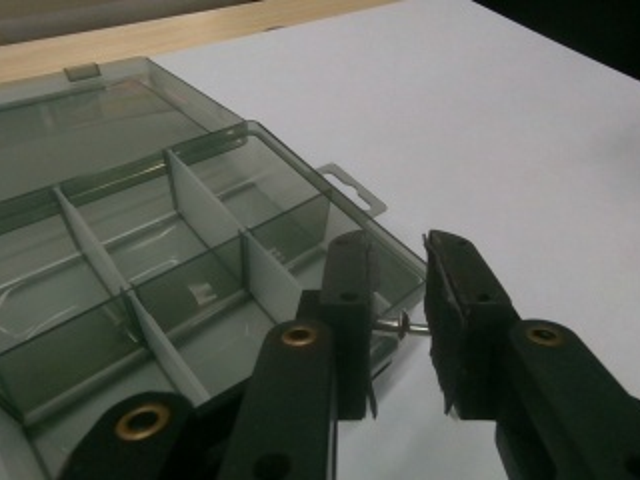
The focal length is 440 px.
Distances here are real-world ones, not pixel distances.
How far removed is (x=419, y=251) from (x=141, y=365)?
14.6 centimetres

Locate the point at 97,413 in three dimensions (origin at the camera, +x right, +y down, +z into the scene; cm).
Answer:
(-8.1, 6.3, 16.5)

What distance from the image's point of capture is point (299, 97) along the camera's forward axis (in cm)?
32.7

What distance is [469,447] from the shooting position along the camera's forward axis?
0.170 metres

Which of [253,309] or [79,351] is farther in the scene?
[253,309]

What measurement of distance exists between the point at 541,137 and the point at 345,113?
0.158 metres

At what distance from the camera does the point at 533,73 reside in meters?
0.405

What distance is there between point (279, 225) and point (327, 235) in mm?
41

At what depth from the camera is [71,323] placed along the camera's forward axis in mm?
145

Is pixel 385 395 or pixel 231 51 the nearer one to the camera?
pixel 385 395

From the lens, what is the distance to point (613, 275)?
9.49 inches

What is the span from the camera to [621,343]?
21.0 centimetres

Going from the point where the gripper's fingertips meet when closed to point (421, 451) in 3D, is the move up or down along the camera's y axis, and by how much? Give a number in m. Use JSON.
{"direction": "down", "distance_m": 0.076}

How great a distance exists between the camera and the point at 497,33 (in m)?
0.461

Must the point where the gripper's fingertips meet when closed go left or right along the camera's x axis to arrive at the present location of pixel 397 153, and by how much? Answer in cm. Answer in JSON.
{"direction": "right", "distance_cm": 3.4}

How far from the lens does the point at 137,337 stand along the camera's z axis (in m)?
0.175

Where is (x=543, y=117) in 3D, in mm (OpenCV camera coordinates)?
(189, -104, 352)

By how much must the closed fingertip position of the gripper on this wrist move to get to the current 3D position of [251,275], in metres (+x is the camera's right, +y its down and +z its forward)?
(-0.049, 0.008, 0.082)

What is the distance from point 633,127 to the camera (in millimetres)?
359

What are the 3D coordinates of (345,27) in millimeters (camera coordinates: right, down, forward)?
(25, -207, 419)

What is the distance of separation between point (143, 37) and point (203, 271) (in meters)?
0.313

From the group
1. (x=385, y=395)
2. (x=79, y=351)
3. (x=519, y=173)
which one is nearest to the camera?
(x=79, y=351)

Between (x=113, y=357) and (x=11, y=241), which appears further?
(x=11, y=241)

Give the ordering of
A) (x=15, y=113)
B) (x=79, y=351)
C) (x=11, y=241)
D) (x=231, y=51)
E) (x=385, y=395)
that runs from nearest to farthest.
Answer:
1. (x=79, y=351)
2. (x=385, y=395)
3. (x=11, y=241)
4. (x=15, y=113)
5. (x=231, y=51)

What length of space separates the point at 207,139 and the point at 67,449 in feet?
0.467

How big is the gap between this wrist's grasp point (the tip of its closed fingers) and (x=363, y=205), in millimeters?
109

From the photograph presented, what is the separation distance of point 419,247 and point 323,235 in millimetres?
56
